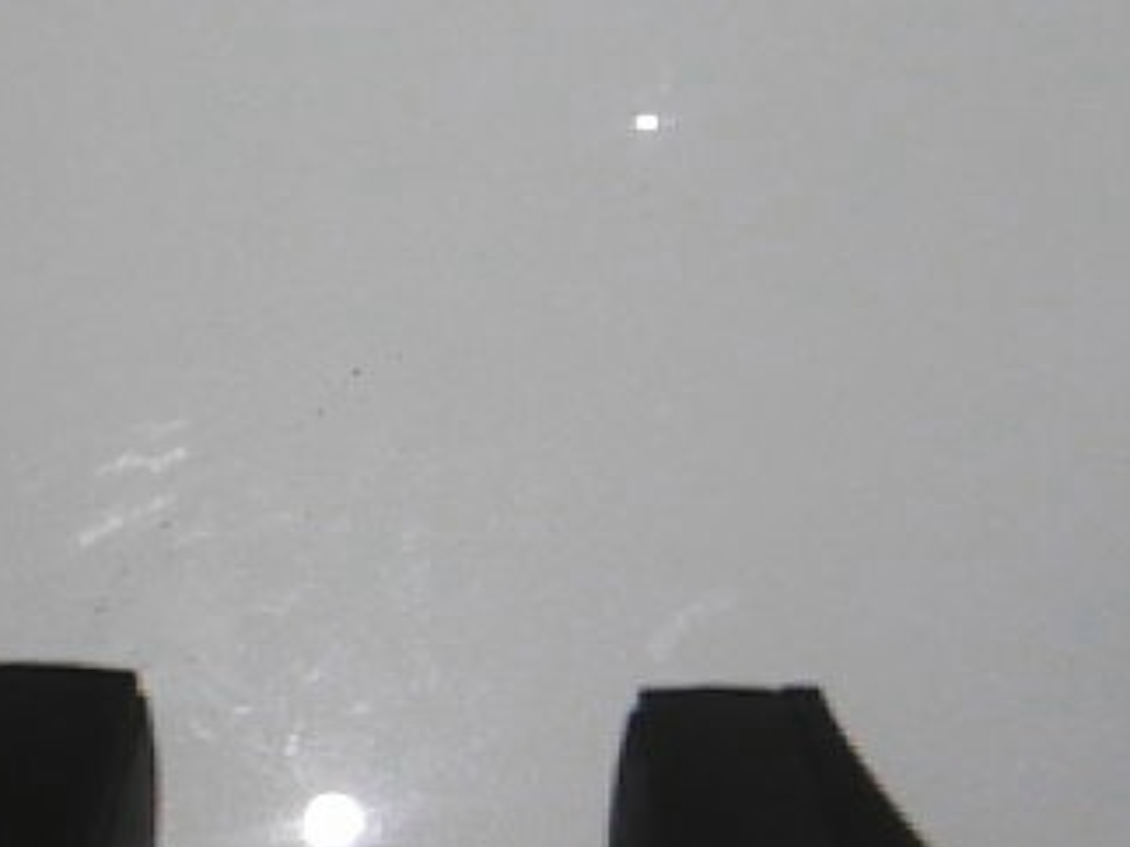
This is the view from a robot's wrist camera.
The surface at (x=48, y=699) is 23.1cm above the tabletop.
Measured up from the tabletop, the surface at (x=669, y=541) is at 0.0cm.
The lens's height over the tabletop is 32.1cm.
